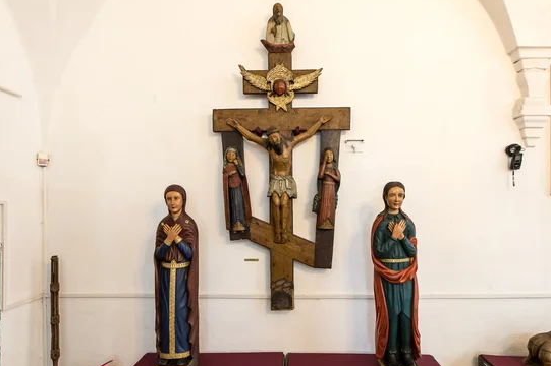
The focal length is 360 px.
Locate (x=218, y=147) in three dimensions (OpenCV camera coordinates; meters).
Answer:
(-0.41, -0.25, 2.60)

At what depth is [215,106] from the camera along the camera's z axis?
8.55ft

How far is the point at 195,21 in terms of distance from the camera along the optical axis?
263cm

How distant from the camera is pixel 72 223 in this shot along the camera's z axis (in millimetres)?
2616

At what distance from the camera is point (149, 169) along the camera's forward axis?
2606 millimetres

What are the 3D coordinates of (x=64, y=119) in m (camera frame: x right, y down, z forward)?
(-1.54, -0.46, 2.64)

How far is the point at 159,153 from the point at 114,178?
38 centimetres

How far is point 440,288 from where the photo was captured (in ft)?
8.31

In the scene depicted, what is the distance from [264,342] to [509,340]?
1.71 m

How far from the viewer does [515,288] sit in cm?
252

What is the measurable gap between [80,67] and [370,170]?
7.30ft

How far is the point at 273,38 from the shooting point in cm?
250

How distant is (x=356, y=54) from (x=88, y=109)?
1.98 meters

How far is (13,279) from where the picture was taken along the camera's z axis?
7.71 feet

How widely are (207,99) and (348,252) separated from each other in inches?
58.7

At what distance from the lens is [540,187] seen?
2532mm

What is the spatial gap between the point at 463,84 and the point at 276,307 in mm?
2030

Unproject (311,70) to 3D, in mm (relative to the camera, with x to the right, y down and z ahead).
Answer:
(245, -775, 2515)
